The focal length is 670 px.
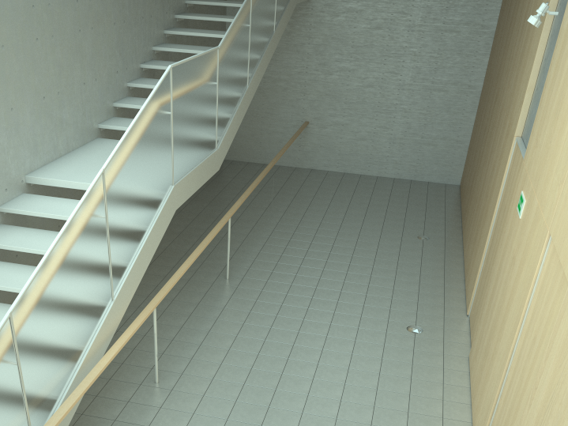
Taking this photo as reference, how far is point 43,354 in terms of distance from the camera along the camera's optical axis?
4352 mm

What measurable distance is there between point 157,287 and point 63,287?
155 inches

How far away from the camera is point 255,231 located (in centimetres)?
1074

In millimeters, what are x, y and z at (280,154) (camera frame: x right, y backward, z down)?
(-76, -11592, -867)

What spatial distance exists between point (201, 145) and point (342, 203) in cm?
510

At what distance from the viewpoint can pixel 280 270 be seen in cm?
933

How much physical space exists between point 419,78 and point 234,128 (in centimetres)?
571

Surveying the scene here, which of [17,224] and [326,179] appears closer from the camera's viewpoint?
[17,224]

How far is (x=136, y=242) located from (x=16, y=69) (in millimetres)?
2169

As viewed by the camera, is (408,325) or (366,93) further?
(366,93)

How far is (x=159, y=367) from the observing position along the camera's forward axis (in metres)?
6.69

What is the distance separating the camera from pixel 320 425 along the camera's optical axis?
5.91 metres

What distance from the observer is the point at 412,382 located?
678 centimetres

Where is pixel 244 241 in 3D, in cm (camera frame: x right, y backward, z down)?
(-58, -1030, 41)

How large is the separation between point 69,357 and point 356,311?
4.31 m

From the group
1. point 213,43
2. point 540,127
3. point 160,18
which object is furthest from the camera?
point 213,43

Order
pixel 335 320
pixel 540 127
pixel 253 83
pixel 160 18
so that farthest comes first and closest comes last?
pixel 160 18 > pixel 253 83 > pixel 335 320 > pixel 540 127

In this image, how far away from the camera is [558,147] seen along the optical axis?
5.28 meters

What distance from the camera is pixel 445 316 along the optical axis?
832 cm

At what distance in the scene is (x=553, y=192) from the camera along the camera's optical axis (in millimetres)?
5075

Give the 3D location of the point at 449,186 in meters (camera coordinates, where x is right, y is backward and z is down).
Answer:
(3.13, -13.82, -0.43)

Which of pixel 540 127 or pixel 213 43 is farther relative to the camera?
pixel 213 43

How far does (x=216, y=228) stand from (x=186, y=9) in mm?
4703
